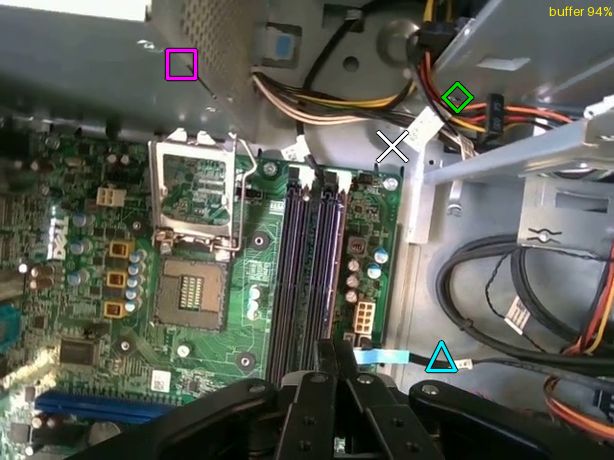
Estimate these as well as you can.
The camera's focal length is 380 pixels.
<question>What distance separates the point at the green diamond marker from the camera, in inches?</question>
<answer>~8.3 in</answer>
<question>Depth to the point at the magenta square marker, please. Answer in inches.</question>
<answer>~4.3 in</answer>
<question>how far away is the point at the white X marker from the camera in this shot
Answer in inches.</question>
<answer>~9.2 in</answer>
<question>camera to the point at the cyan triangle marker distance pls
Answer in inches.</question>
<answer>~9.7 in</answer>
